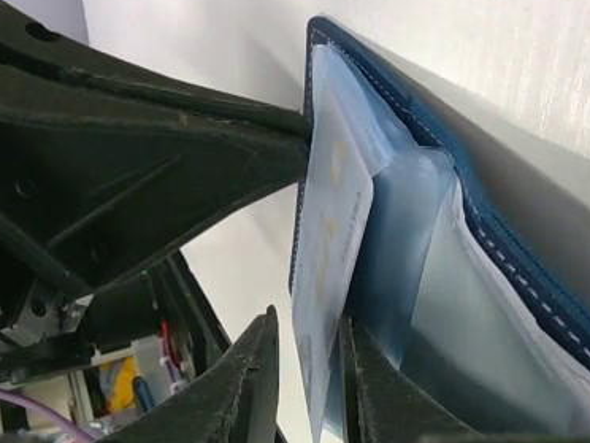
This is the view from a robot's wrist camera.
Compute the depth of point x=29, y=10 in camera coordinates. In inches, please. No need to be exact.
26

Say how far point x=159, y=164 is from point x=332, y=407. In inches, please. No need to be exact.
3

Say which is more distant from the camera: point x=159, y=164 or point x=470, y=124.
point x=159, y=164

Less than 9 inches between the lens and point x=268, y=407? Return a boolean.
true

In this picture, how far from the camera is point x=267, y=419 (inches)? No need to be exact.
4

Distance between point x=268, y=407 and point x=470, y=124 please
In inches, please. No need to be exact.
3

